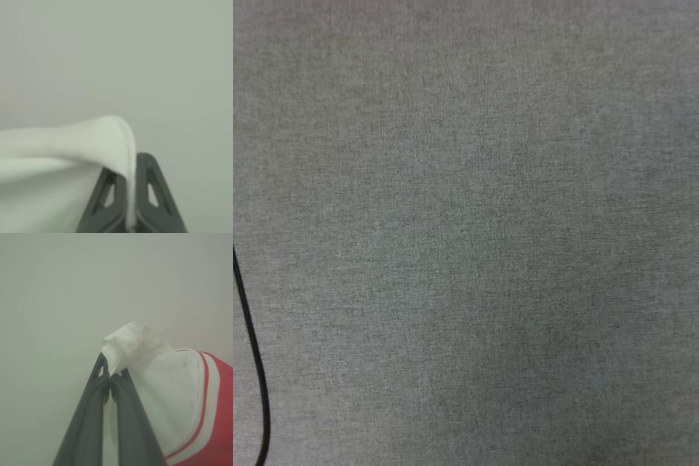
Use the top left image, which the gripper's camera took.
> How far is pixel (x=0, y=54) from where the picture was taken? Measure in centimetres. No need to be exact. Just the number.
26
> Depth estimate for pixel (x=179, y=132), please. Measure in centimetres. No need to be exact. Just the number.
28
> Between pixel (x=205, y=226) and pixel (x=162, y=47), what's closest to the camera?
pixel (x=162, y=47)
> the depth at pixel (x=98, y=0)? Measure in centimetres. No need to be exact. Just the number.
25
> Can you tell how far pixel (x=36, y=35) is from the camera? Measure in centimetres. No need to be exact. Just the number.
26
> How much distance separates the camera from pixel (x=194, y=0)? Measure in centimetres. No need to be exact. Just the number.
25
